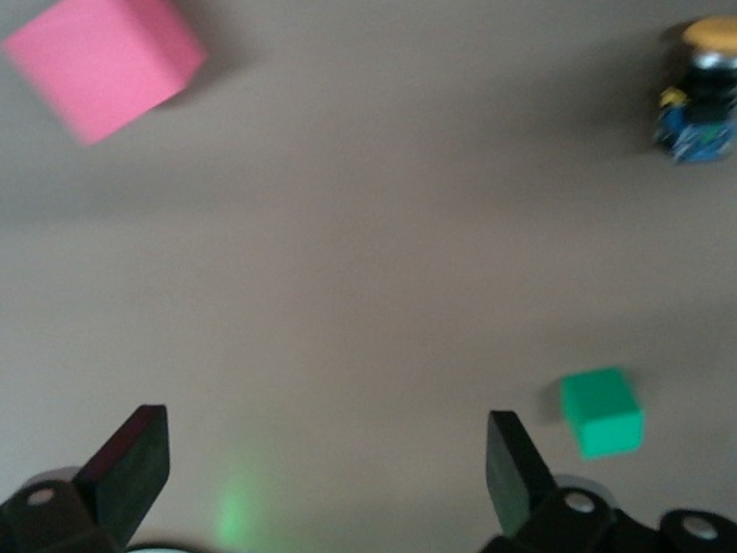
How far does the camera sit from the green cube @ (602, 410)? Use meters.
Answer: 0.443 m.
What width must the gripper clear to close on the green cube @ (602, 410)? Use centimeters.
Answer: 5.9 cm.
